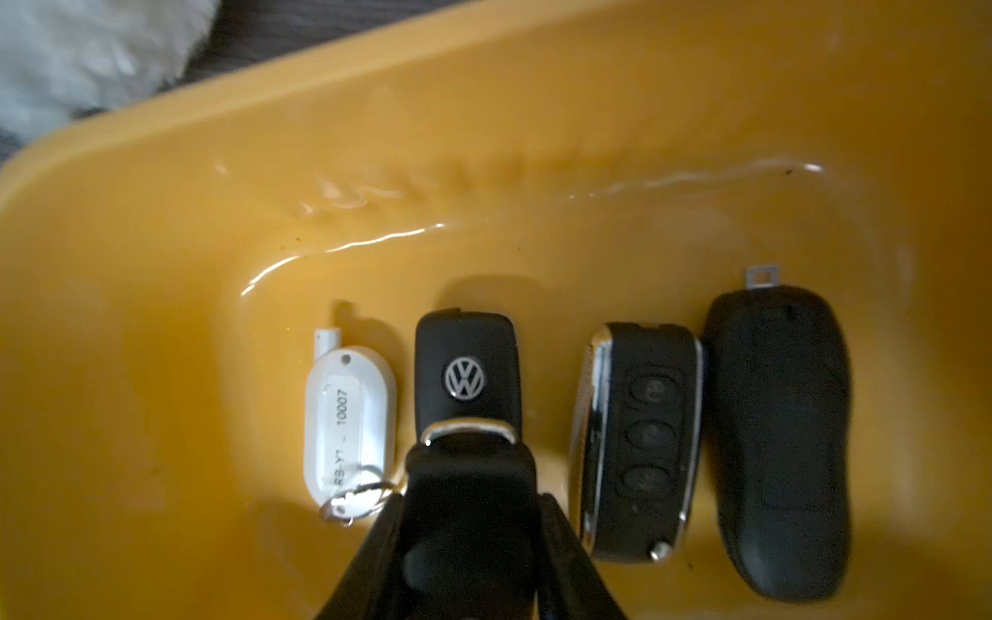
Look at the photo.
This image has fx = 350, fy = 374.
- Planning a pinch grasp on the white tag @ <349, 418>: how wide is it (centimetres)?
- My estimate is 2.9 cm.
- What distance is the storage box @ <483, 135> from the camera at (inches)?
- Somewhere near 3.2 in.
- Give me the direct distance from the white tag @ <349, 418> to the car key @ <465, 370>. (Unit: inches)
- ~1.7 in
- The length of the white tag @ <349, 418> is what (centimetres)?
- around 5.3 cm
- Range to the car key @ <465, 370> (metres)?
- 0.098 m from the camera.
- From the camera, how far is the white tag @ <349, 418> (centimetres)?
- Depth: 11.0 cm.
